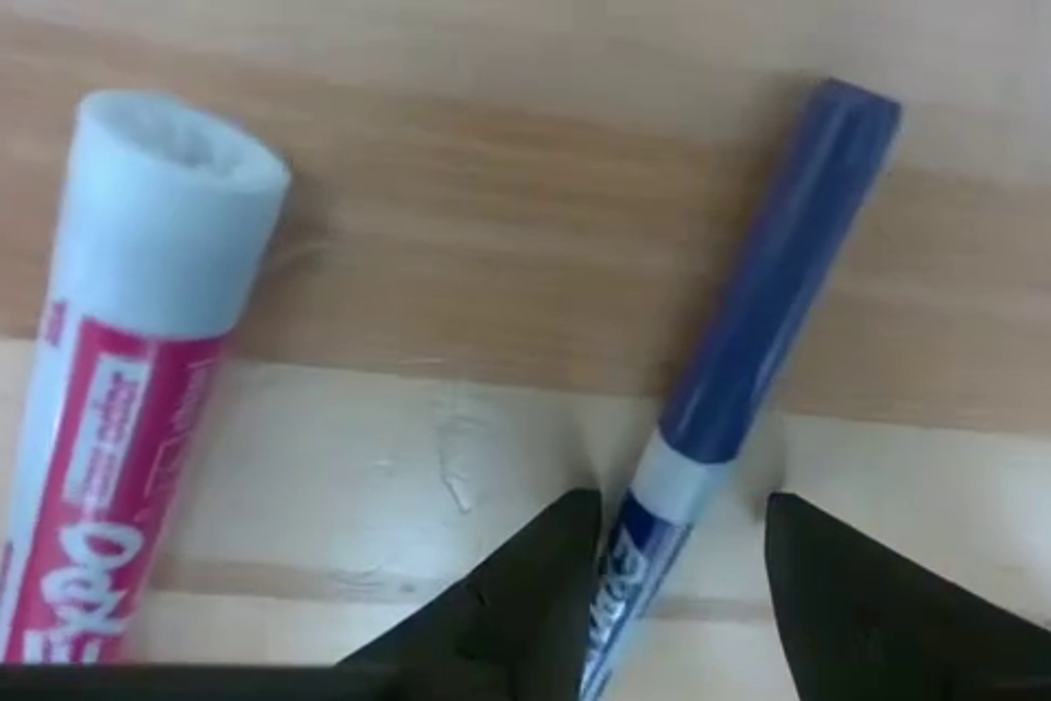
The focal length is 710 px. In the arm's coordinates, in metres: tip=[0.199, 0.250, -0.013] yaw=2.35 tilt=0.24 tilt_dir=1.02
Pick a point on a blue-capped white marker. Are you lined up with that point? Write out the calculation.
Blue-capped white marker: pixel (728, 413)
Going straight down, the gripper lands at: (678, 514)
Error right in the image ≈ 0.004 m
Error up in the image ≈ 0.025 m
Image right, in the arm's axes = (cos(yaw), sin(yaw)) = (cos(2.35), sin(2.35)) = (-0.703, 0.711)
Image up, in the arm's axes = (-sin(yaw), cos(yaw)) = (-0.711, -0.703)
Move = error right · image right + error up · image up = 0.004 · (-0.703, 0.711) + 0.025 · (-0.711, -0.703) = (-0.021, -0.015) m
Target = tip + move = (0.199, 0.250) + (-0.021, -0.015) = (0.178, 0.235) m
Length of the move = √((-0.021)² + (-0.015)²) = 0.026 m
Lined up (within 0.02 m)? 0.026 ≥ 0.02, so no
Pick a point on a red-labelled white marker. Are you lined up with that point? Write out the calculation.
Red-labelled white marker: pixel (116, 372)
Going straight down, the gripper lands at: (678, 514)
Error right in the image ≈ -0.062 m
Error up in the image ≈ 0.038 m
Image right, in the arm's axes = (cos(yaw), sin(yaw)) = (cos(2.35), sin(2.35)) = (-0.703, 0.711)
Image up, in the arm's axes = (-sin(yaw), cos(yaw)) = (-0.711, -0.703)
Move = error right · image right + error up · image up = -0.062 · (-0.703, 0.711) + 0.038 · (-0.711, -0.703) = (0.017, -0.071) m
Target = tip + move = (0.199, 0.250) + (0.017, -0.071) = (0.216, 0.179) m
Length of the move = √(0.017² + (-0.071)²) = 0.073 m
Lined up (within 0.02 m)? 0.073 ≥ 0.02, so no
